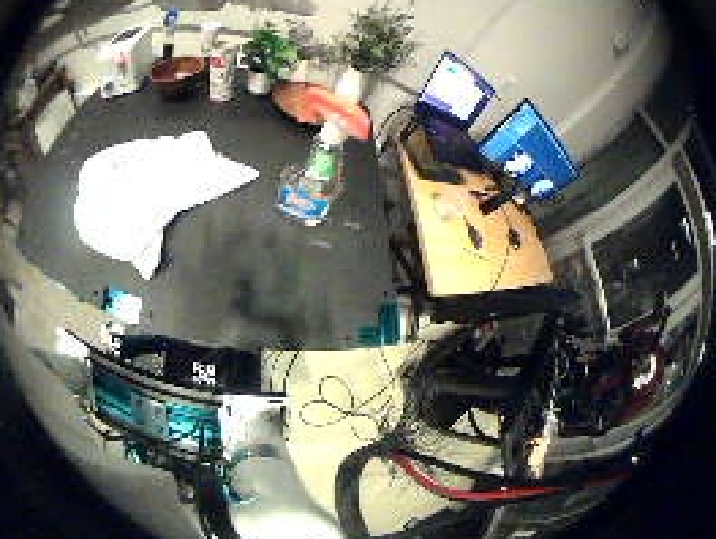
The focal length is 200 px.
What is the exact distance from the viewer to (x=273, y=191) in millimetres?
417

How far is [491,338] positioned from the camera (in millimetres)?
1444

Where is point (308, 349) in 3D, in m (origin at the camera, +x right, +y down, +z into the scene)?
(-0.088, 0.151, 0.372)

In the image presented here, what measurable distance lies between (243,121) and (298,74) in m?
0.299

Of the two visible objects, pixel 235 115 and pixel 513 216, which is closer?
pixel 235 115

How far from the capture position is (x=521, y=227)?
104.6 centimetres

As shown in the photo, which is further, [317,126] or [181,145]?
[317,126]

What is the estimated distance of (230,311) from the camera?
327 mm

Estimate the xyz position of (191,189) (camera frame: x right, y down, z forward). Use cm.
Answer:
(-33.6, -14.1, 31.2)

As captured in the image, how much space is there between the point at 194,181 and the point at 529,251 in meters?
1.515

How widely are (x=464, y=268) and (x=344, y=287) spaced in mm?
438

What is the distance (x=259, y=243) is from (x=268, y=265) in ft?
0.155

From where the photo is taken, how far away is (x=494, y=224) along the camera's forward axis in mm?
858

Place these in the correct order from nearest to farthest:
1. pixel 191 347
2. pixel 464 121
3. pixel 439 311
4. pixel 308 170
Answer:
pixel 308 170, pixel 191 347, pixel 464 121, pixel 439 311

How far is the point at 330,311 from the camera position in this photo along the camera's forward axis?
41.0cm

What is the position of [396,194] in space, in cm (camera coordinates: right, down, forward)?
(27.4, -51.7, 135.4)

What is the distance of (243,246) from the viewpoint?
1.190ft

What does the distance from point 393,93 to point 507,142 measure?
62.9cm

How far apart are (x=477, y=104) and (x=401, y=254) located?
1069mm

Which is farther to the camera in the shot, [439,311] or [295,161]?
[439,311]

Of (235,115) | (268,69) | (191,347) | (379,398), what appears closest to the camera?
(268,69)

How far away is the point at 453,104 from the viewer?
0.592 meters

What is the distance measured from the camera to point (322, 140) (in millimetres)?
235
